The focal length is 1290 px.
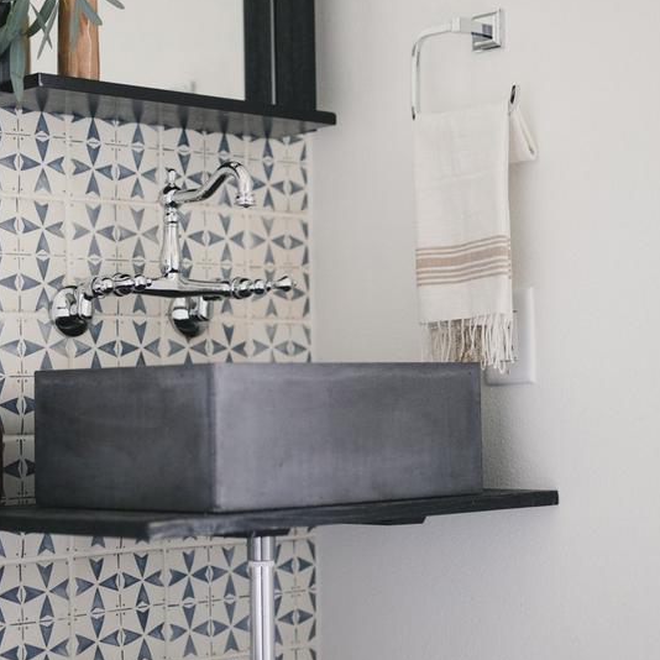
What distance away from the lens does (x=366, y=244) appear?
2.07m

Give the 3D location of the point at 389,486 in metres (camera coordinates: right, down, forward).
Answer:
(0.08, 0.20, 1.63)

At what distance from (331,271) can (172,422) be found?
67cm

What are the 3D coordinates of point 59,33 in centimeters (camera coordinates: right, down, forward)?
(-38, -41, 179)

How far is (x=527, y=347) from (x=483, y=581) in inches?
13.5

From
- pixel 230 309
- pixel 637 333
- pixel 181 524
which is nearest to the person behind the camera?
pixel 181 524

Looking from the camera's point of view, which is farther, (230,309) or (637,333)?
(230,309)

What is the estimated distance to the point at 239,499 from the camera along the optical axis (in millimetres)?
1471

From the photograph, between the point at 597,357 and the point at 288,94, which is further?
the point at 288,94

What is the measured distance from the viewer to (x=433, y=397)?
1.69m

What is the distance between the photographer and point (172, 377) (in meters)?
1.52

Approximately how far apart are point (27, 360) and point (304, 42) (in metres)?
0.67

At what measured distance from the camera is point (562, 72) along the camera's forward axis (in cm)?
178

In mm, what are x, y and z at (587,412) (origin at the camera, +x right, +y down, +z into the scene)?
(343, 110, 1733)

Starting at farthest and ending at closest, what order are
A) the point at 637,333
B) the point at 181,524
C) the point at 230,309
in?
the point at 230,309
the point at 637,333
the point at 181,524

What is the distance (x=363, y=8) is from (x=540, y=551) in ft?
2.96

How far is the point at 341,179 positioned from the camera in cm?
211

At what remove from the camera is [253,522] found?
1.43 m

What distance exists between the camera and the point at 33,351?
1.84 meters

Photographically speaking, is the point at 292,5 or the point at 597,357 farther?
the point at 292,5

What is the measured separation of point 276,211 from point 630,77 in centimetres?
65

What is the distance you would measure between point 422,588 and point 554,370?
0.41 meters

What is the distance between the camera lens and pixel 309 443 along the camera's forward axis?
1.55m
